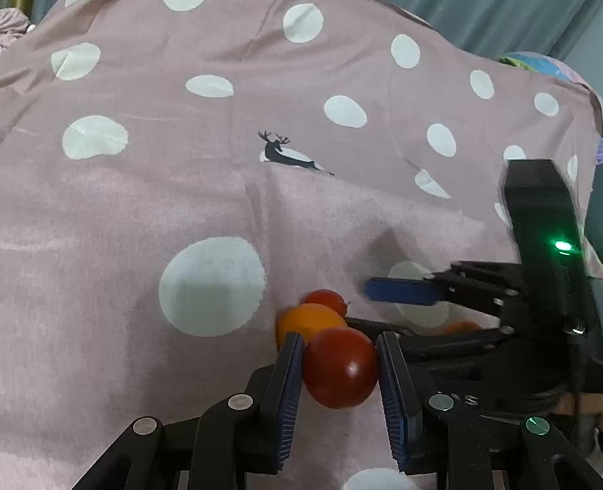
Query: dist pixel (369, 110) to the tomato at pixel (341, 367)?
Result: roughly 18.4 in
Query: farther from camera: pixel (558, 462) or pixel (598, 346)?
Result: Probably pixel (598, 346).
Query: What's the depth to the tomato at pixel (341, 367)?
Result: Maybe 4.1 in.
Query: please estimate depth for pixel (369, 110)
Result: The depth is 18.9 in.
Query: What's the as-the-crow-flies distance from pixel (558, 462) to pixel (450, 148)?
Result: ~22.8 in
Query: Compute the depth of pixel (419, 213) in camera coordinates.
Result: 12.6 in or so.
Query: From the camera's point of view, which is nearer: pixel (537, 445) or pixel (450, 148)?
Result: Pretty sure it's pixel (537, 445).
Query: Does pixel (419, 404) sit beyond the 6 in mark from the camera?
Result: no
